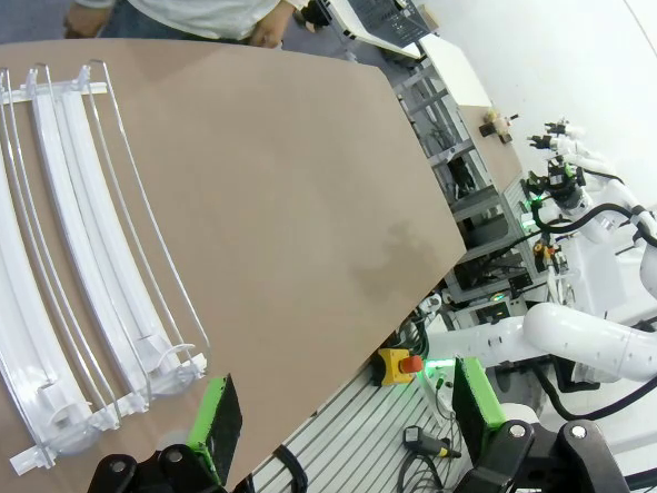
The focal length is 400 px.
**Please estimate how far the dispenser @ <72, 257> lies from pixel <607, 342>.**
91.7 cm

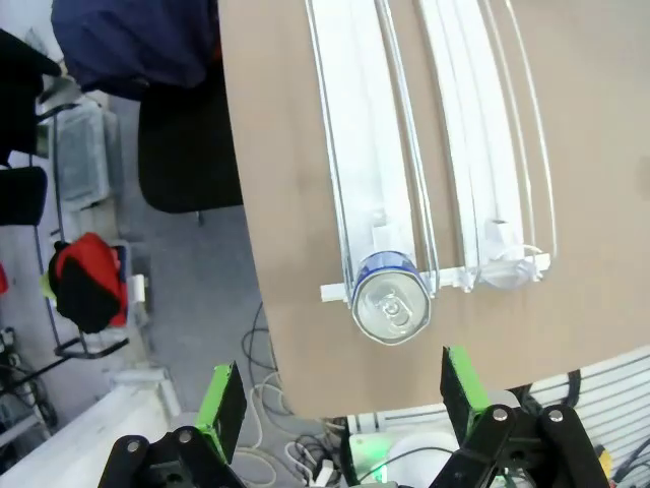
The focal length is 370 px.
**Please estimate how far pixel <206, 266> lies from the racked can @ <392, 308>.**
123.7 cm

